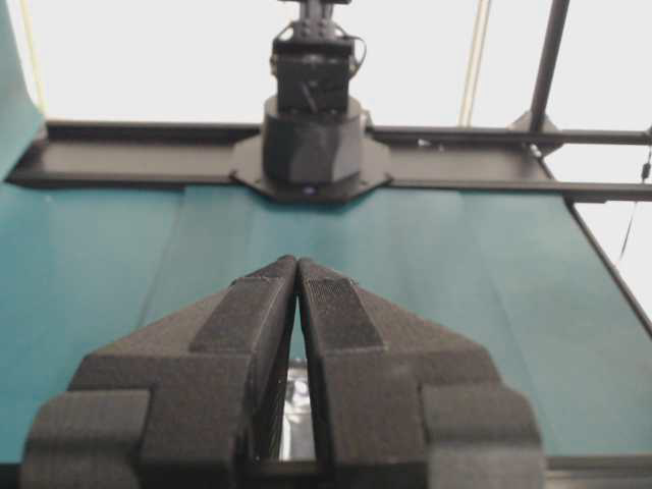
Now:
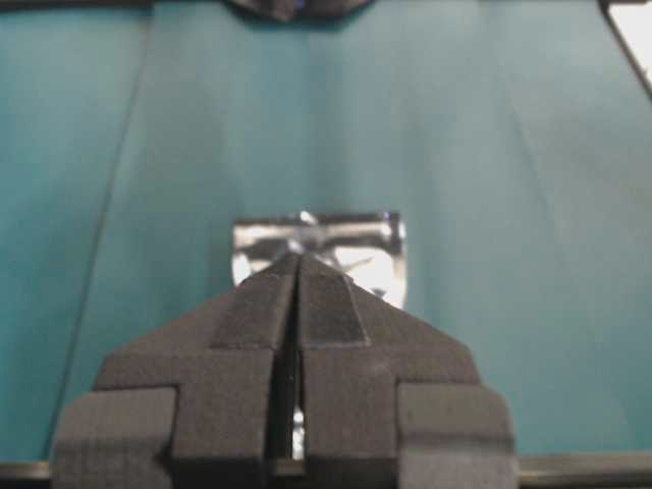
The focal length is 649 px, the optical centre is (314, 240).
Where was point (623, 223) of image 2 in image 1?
[593, 374]
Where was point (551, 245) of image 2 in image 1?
[528, 390]
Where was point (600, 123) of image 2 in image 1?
[569, 293]
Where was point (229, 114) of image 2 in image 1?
[245, 273]
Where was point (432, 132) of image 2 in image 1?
[421, 295]
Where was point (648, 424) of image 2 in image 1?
out of view
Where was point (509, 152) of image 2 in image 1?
[489, 313]
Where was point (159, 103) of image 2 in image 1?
[185, 262]
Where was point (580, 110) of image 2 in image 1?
[550, 282]
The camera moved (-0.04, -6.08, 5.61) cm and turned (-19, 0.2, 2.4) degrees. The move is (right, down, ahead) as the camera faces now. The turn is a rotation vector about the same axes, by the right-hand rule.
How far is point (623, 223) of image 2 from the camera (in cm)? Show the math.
In image 1: (593, 374)
Lens distortion: small
Corrected for the turn = (593, 374) rotated by (19, -0.2, -2.4) degrees = (588, 145)
Shift in y = 145 - 223 = -78 px
Pixels from centre = 145 - 240 = -95 px
Depth = (focal length * move down - pixels from centre * move ahead) / shift = (649 * (-6.08) - (-95) * 5.61) / (-78) = (-3945.92 - (-532.95)) / (-78) = -3412.97 / (-78) = 43.8 cm
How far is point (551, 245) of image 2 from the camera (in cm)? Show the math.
In image 1: (528, 390)
Lens distortion: small
Corrected for the turn = (528, 390) rotated by (19, -0.2, -2.4) degrees = (523, 163)
Shift in y = 163 - 245 = -82 px
Pixels from centre = 163 - 240 = -77 px
Depth = (focal length * move down - pixels from centre * move ahead) / shift = (649 * (-6.08) - (-77) * 5.61) / (-82) = (-3945.92 - (-431.97)) / (-82) = -3513.95 / (-82) = 42.9 cm
